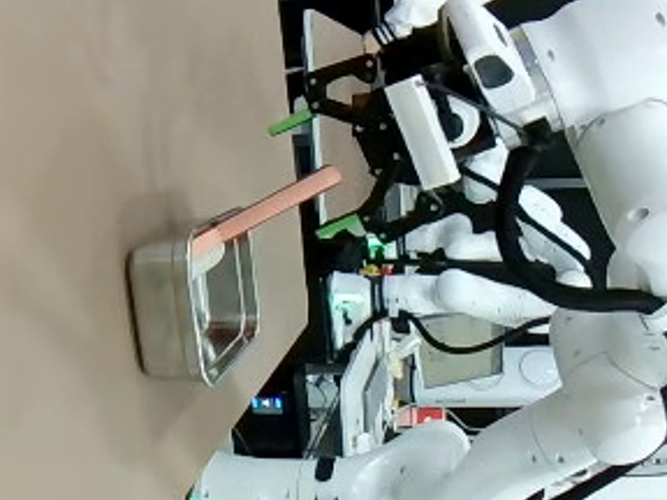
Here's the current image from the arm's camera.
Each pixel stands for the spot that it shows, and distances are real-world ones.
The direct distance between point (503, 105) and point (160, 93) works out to 30.7 centimetres.
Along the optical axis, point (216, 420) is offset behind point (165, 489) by 14.9 centimetres.
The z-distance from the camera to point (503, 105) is 60.1 centimetres.
